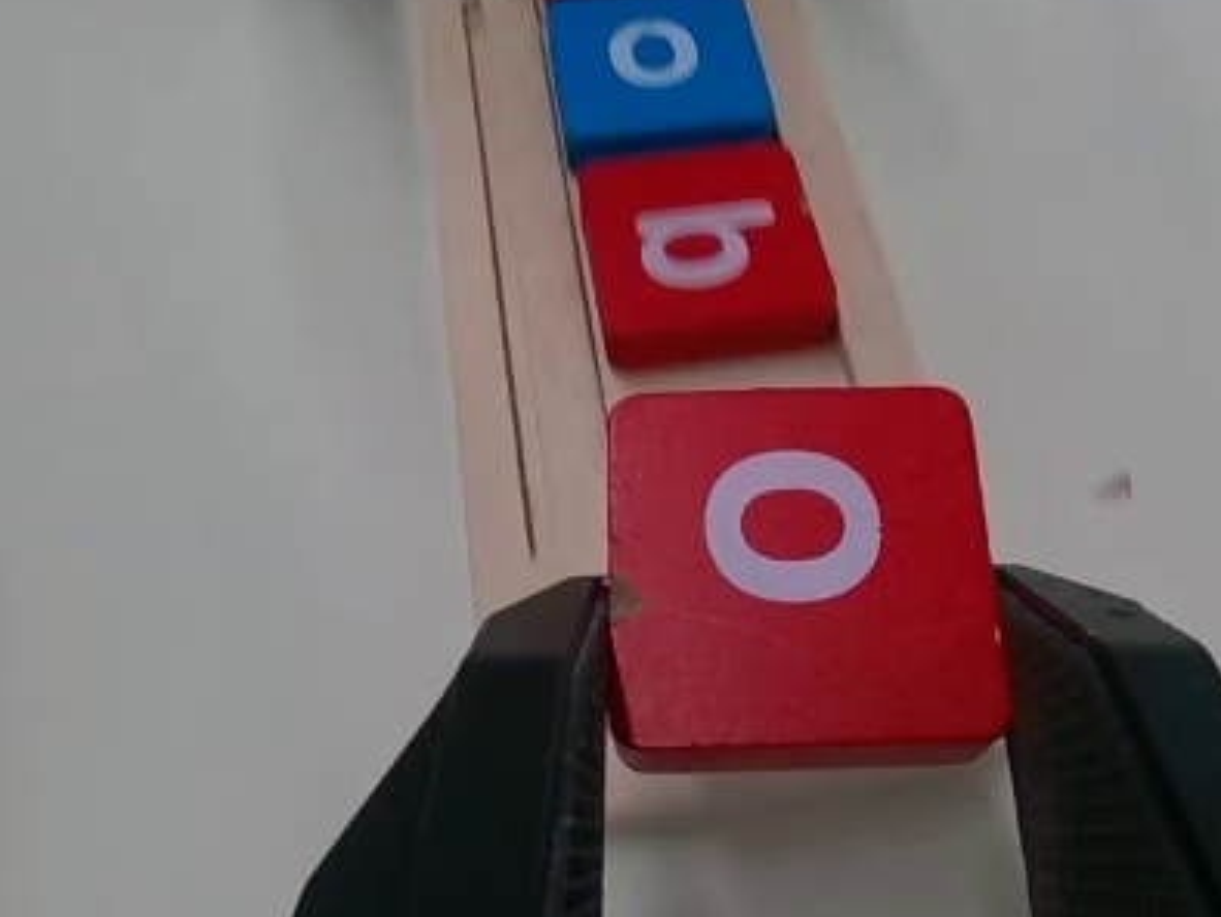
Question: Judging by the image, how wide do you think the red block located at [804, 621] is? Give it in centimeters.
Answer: 3.0

